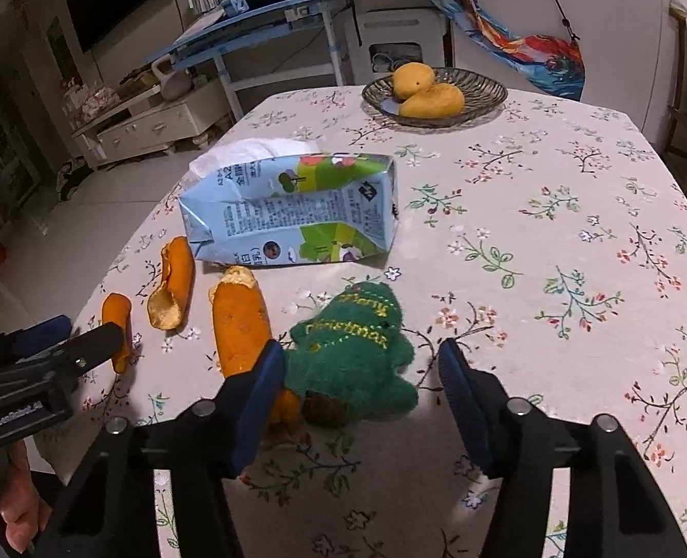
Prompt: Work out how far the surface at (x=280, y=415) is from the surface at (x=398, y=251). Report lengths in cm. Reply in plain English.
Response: I'd say 10.7 cm.

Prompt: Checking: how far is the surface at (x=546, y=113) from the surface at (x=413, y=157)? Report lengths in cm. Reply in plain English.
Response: 17.6 cm or so.

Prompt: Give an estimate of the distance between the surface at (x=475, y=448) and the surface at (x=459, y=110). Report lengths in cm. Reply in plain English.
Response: 27.1 cm

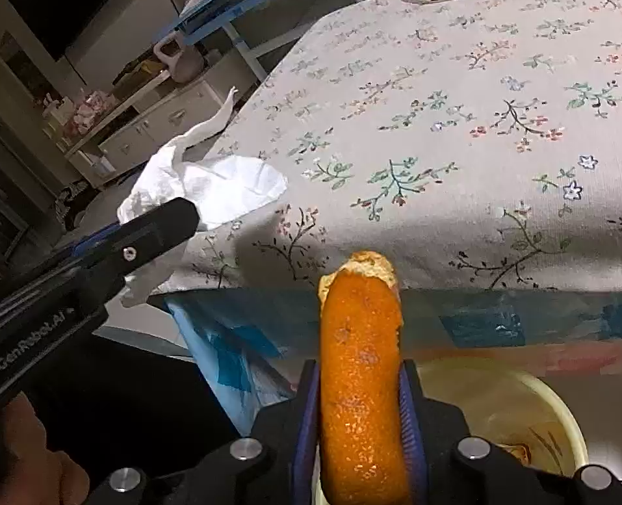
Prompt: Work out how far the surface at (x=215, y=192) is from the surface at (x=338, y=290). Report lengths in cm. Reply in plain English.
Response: I'd say 8.5 cm.

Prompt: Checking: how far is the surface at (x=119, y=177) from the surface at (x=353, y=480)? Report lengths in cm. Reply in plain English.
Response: 281.0 cm or so.

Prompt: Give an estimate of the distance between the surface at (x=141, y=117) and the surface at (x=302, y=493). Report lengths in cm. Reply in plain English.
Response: 219.1 cm

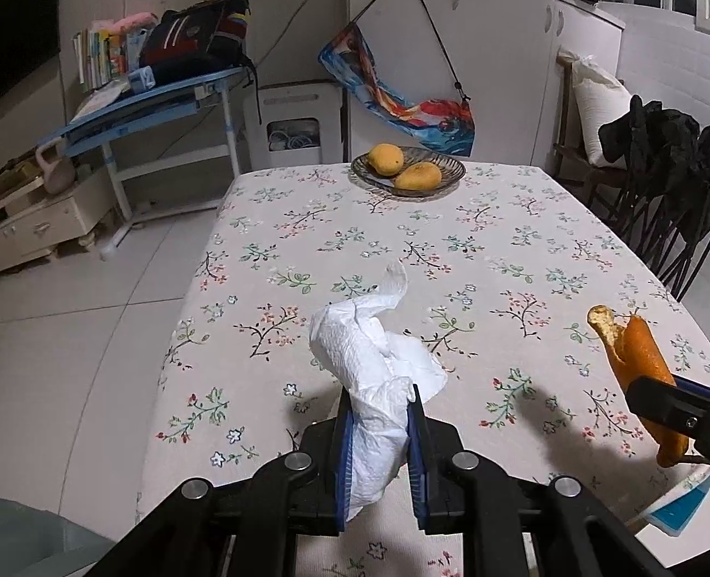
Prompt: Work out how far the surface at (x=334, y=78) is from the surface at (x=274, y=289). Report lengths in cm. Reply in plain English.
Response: I'd say 114.1 cm.

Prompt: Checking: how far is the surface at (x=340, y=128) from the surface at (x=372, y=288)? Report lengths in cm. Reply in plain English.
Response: 106.7 cm or so.

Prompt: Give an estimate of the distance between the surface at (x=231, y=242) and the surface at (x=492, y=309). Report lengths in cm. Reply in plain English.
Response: 25.7 cm

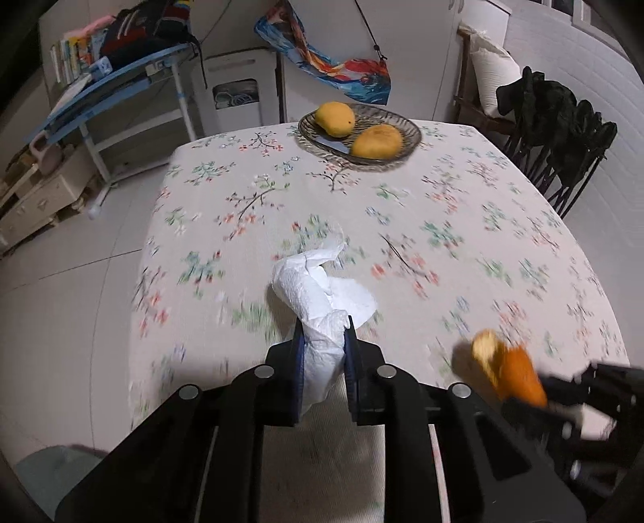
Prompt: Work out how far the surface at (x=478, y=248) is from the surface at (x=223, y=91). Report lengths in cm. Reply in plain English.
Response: I'd say 108.6 cm.

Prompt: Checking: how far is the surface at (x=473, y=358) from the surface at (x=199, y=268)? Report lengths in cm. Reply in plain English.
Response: 19.7 cm or so.

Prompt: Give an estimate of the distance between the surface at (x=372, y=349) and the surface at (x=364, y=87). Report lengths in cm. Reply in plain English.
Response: 109.8 cm

